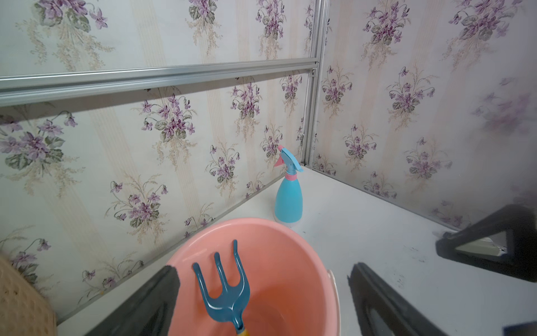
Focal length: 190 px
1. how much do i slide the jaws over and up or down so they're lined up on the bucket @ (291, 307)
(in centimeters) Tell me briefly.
Translate 4.5 centimetres to the right and 25.4 centimetres down.
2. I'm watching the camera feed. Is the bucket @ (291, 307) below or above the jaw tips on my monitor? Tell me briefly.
In the image, the bucket @ (291, 307) is below the jaw tips.
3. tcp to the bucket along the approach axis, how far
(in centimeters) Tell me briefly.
12.0 centimetres or so.
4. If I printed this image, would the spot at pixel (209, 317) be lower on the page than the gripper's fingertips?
Yes.
